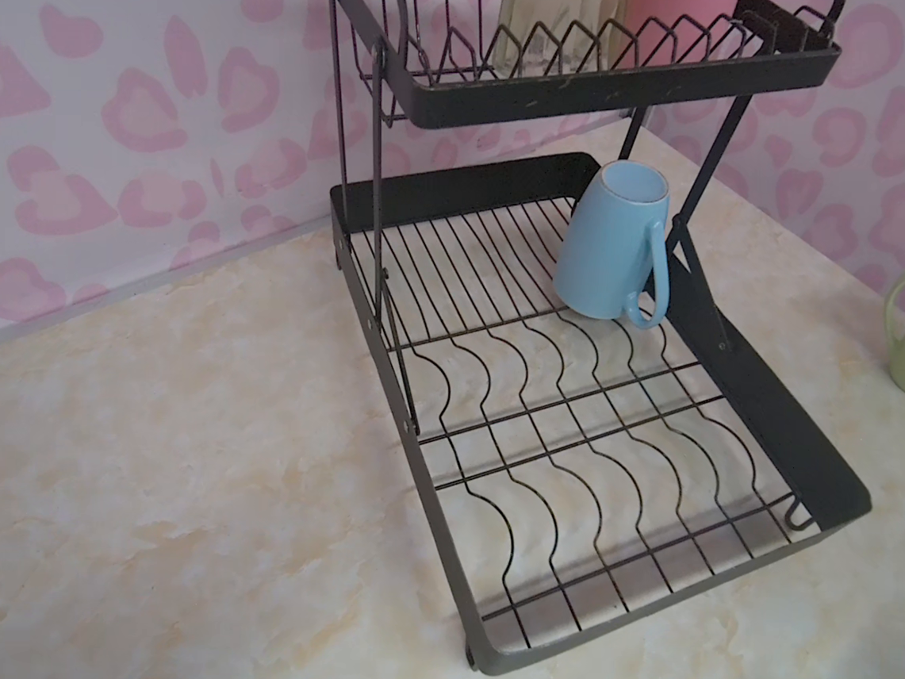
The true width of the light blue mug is 8.2 centimeters.
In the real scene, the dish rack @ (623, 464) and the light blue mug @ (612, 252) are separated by 16.4 centimeters, point to point.
